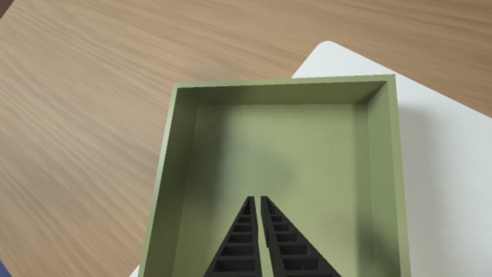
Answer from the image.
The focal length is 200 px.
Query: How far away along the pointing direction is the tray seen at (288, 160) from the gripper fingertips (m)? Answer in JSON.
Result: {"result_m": 0.061}
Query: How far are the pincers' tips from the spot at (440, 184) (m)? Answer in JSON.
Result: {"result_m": 0.160}
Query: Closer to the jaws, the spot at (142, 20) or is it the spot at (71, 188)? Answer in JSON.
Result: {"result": "spot at (71, 188)"}
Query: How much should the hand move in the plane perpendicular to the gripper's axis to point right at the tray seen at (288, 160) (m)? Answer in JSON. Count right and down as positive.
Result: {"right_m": 0.036, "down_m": -0.016}
